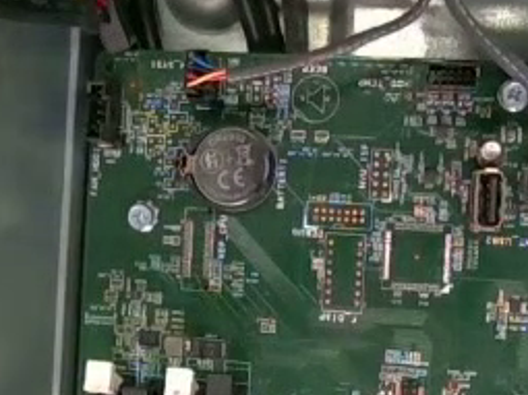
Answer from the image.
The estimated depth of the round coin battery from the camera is 20.9 cm.
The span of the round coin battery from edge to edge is 2.2 cm.
